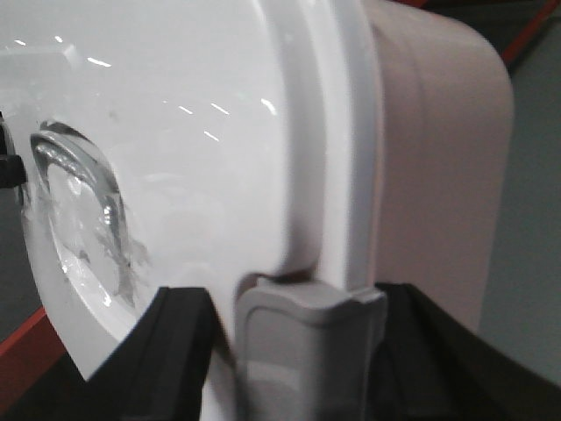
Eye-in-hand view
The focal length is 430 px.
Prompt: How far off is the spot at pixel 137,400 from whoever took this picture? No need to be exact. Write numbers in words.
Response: three inches

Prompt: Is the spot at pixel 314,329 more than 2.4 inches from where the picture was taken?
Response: yes

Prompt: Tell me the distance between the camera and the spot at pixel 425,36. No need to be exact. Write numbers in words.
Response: four inches

